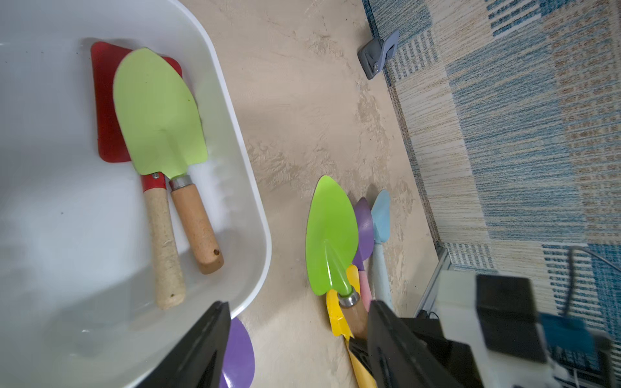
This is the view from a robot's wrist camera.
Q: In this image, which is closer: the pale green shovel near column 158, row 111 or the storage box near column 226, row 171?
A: The pale green shovel.
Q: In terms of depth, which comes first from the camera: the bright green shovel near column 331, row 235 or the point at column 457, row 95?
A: The bright green shovel near column 331, row 235.
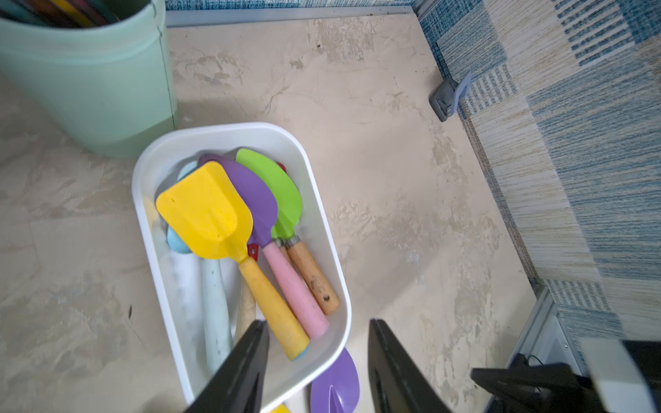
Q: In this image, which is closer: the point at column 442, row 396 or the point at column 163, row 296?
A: The point at column 163, row 296.
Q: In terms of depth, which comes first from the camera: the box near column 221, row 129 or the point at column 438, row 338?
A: The box near column 221, row 129.
